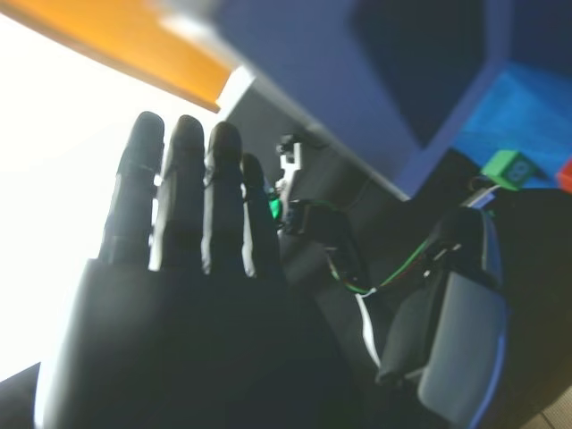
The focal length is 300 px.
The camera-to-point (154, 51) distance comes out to 10 in.
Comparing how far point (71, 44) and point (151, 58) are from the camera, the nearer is point (71, 44).
